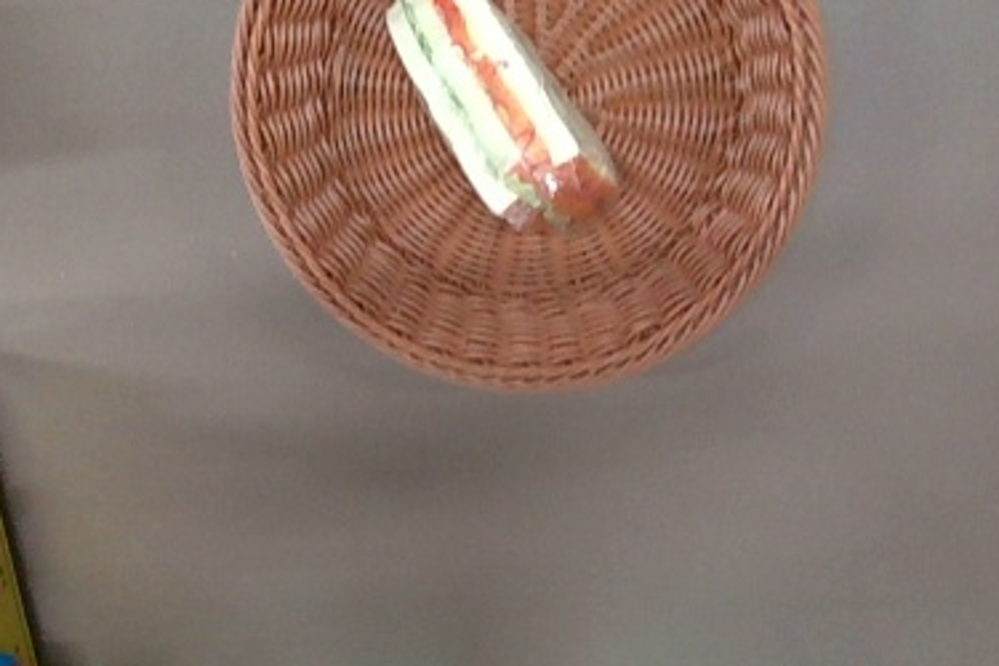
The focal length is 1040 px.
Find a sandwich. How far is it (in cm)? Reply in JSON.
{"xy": [528, 150], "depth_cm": 44.3}
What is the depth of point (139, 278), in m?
0.604
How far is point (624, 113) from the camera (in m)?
0.545
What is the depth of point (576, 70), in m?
0.537
